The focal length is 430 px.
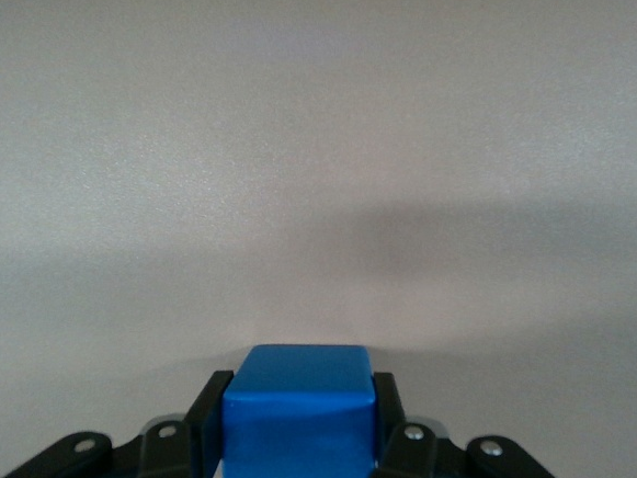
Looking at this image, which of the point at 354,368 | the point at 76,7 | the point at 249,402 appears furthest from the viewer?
the point at 76,7

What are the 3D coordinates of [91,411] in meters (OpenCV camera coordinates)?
(-0.099, 0.075, 0.187)

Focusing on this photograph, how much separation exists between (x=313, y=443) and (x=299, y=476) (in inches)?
0.46

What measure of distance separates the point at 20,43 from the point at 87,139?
0.05 m

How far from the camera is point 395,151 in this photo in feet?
0.56

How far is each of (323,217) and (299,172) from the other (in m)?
0.02

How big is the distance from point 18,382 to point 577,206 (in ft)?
0.81

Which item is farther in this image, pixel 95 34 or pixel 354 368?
pixel 95 34

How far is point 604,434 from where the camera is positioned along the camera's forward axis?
0.573 ft

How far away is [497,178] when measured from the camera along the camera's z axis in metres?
0.17

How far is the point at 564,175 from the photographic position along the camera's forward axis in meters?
0.17

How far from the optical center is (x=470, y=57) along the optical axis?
166 millimetres

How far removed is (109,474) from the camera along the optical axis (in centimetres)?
10.6

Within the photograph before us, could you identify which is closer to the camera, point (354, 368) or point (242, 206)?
point (354, 368)

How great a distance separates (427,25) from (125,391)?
19.7 centimetres

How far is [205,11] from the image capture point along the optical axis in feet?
0.56

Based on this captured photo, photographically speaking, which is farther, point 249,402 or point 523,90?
point 523,90

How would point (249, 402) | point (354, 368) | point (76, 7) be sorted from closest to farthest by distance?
point (249, 402) → point (354, 368) → point (76, 7)

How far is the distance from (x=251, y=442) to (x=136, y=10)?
16.8 centimetres

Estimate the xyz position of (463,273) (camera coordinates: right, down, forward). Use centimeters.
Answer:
(6.0, 1.4, 17.2)

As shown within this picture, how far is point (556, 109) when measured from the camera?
165 mm

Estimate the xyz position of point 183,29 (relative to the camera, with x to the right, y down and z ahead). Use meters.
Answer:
(-0.054, -0.084, 0.171)

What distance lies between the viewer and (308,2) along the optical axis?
167mm
